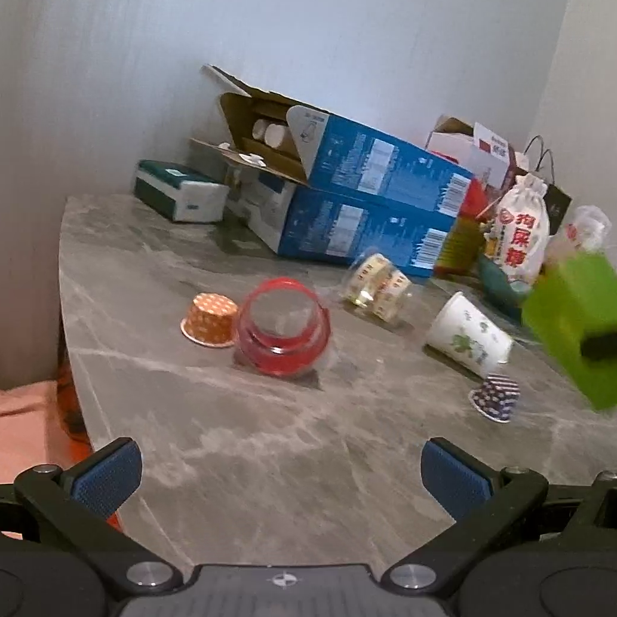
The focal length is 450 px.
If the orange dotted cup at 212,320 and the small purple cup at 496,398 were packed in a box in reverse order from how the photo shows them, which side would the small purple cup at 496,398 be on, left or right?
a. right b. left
b. left
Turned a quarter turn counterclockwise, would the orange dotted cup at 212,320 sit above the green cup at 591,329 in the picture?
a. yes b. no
b. no
